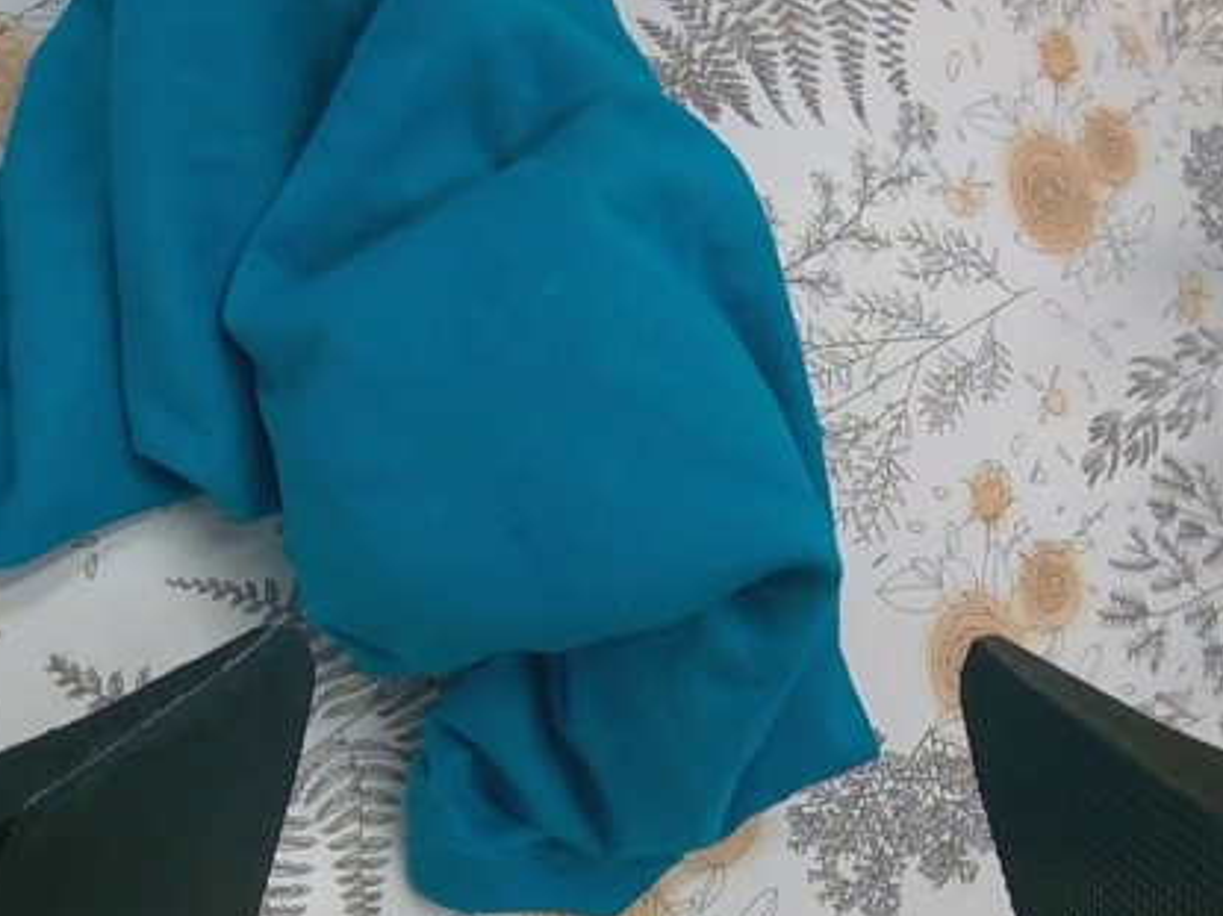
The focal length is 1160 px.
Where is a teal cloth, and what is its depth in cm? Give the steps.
Pixel: (349, 240)
Edge pixels: (46, 42), (857, 762)
Span in the image = sqrt((857 - 46)^2 + (762 - 42)^2) = 1084 px
True span ≈ 24.1 cm
Depth = focal length * true span / span in the image = 1160 * 24.1 / 1084 = 25.8 cm
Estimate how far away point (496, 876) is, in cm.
26.8
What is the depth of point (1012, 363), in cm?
38.8
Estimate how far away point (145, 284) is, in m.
0.225
